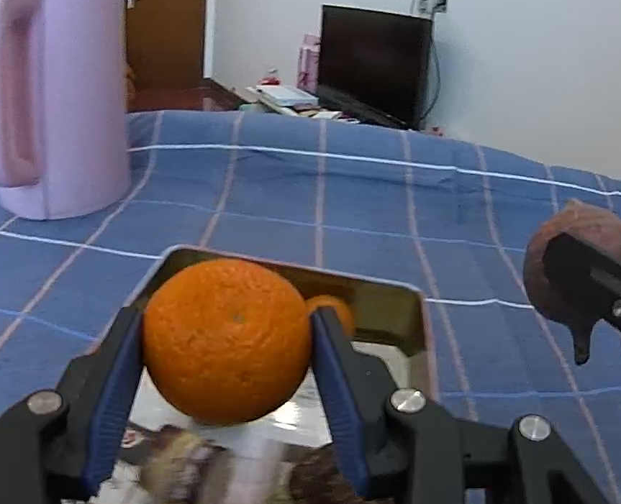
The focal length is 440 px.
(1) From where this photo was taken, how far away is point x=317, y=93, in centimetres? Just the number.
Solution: 215.0
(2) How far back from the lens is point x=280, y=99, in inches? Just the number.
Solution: 81.7
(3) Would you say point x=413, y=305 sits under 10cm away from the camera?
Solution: No
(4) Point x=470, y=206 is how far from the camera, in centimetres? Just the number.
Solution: 42.4
